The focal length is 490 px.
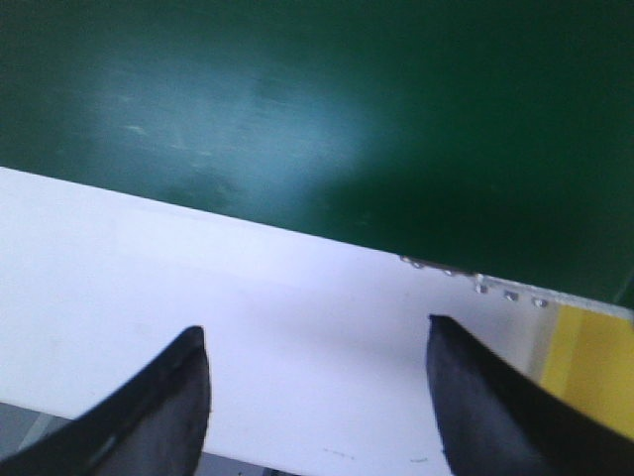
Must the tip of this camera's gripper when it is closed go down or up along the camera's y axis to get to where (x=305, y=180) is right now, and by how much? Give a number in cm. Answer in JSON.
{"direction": "up", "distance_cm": 5.3}

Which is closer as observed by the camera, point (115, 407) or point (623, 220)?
point (115, 407)

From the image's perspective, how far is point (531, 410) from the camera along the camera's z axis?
0.246ft

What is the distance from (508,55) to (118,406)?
0.688 feet

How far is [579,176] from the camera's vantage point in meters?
0.22

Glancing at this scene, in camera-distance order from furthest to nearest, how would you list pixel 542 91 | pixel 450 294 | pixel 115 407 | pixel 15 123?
pixel 450 294, pixel 15 123, pixel 542 91, pixel 115 407

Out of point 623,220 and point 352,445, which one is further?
point 352,445

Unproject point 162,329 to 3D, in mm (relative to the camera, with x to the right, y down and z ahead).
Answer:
(-98, 67, 316)

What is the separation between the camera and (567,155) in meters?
0.22

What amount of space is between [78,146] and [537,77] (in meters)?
0.21

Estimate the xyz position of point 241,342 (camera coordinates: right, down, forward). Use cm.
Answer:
(-4.7, 7.4, 31.3)

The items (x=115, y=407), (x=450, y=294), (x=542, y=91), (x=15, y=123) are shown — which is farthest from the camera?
(x=450, y=294)

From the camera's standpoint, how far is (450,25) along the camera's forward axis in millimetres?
218

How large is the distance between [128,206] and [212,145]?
0.356 ft

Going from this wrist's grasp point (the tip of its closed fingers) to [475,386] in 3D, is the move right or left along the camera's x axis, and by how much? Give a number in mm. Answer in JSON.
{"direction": "right", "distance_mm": 26}

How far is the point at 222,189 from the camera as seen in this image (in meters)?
0.23

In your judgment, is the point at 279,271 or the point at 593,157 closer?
the point at 593,157

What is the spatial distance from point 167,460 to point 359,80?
18.0 cm

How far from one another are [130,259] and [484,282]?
215mm

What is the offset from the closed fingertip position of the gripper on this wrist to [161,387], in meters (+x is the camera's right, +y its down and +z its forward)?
(-0.030, -0.004, -0.031)

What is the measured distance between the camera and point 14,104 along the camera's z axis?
238mm

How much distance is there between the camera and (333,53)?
0.22 metres

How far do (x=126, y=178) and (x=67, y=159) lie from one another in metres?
0.03

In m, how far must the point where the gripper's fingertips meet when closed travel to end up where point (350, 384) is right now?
0.20

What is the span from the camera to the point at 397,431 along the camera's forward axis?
1.002ft

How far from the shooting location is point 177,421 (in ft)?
0.30

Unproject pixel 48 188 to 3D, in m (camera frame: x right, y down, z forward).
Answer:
(-0.170, -0.024, 0.314)
